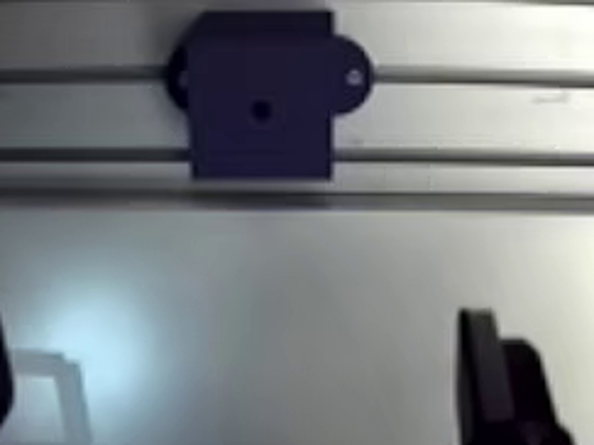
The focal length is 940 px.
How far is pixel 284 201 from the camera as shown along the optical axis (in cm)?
55.9

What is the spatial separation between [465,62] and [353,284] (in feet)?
0.502

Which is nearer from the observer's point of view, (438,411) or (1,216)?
(1,216)

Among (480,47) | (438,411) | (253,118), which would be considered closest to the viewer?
(253,118)

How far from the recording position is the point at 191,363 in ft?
1.988

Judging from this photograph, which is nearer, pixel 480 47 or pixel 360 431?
pixel 480 47

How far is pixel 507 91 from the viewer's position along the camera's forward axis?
532mm

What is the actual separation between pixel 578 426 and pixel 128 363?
307 millimetres

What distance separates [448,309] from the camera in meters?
0.582

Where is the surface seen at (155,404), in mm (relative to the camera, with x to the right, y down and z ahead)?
(-97, 122, 621)

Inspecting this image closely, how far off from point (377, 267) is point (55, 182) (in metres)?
0.207

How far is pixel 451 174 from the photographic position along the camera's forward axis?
0.557 meters

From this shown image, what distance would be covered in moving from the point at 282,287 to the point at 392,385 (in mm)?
101

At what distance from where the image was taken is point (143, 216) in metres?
0.564

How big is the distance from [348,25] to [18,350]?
0.304 m

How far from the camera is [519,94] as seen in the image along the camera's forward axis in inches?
20.98

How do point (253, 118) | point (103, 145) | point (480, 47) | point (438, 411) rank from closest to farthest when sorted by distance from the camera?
1. point (253, 118)
2. point (480, 47)
3. point (103, 145)
4. point (438, 411)

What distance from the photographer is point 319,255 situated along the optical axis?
0.570 meters

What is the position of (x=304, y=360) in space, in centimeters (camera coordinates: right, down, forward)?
(0.4, 8.9, 60.2)

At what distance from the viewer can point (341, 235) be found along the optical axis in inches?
22.23

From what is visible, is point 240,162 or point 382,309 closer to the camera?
point 240,162

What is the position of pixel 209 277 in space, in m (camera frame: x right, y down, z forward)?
(-0.054, 0.034, 0.579)

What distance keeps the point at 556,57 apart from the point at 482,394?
0.422m
